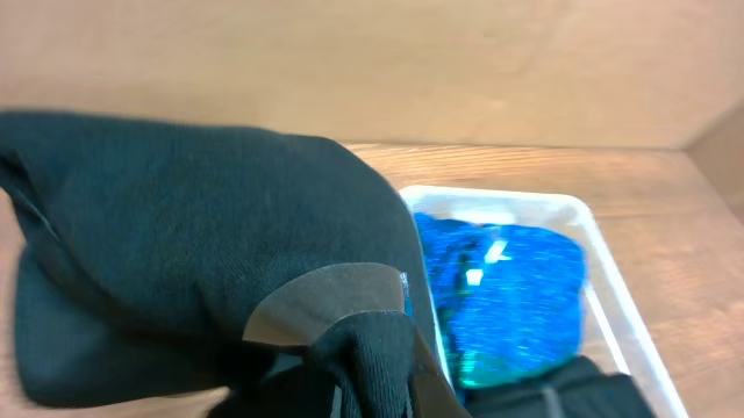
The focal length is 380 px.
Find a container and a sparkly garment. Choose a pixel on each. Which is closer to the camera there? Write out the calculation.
Container: pixel (619, 344), depth ≈ 44.6 cm
Sparkly garment: pixel (505, 268), depth ≈ 40.1 cm
Depths: 40.1 < 44.6
Answer: sparkly garment
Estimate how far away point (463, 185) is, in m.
0.652
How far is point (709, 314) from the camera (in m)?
0.681
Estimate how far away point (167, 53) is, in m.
0.411
